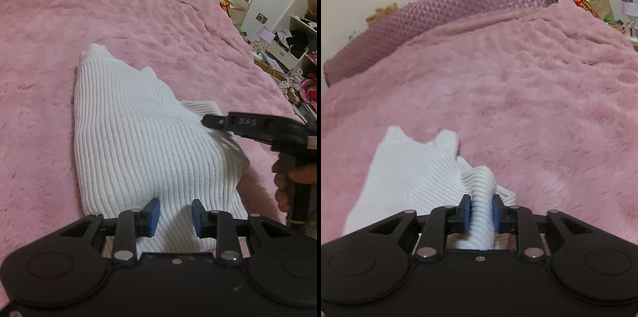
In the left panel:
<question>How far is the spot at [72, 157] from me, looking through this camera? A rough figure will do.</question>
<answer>0.18 meters</answer>
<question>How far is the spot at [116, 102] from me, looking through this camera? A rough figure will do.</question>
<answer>0.18 meters</answer>
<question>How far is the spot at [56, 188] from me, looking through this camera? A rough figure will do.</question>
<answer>0.15 meters</answer>
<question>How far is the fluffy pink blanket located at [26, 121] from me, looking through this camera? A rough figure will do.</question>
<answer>0.17 meters</answer>
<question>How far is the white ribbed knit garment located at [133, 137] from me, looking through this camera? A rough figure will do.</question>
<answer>0.16 meters</answer>
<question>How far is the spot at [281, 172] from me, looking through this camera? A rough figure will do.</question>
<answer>0.16 meters</answer>
